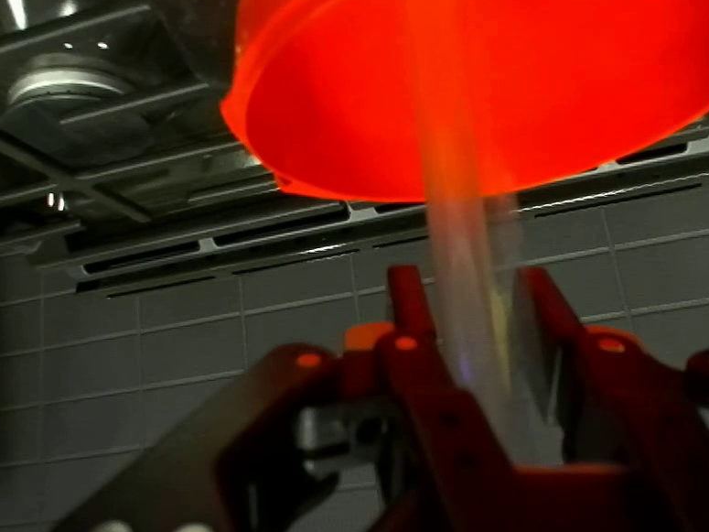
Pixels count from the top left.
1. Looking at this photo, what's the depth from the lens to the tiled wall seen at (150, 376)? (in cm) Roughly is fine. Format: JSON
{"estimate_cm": 57}
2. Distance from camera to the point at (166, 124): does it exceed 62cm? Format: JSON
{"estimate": false}
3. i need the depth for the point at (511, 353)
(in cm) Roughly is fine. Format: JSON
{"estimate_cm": 16}
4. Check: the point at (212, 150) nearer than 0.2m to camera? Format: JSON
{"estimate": false}
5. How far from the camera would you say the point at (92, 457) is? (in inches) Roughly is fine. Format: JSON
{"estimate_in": 22}
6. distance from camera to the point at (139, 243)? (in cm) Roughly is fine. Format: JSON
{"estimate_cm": 49}
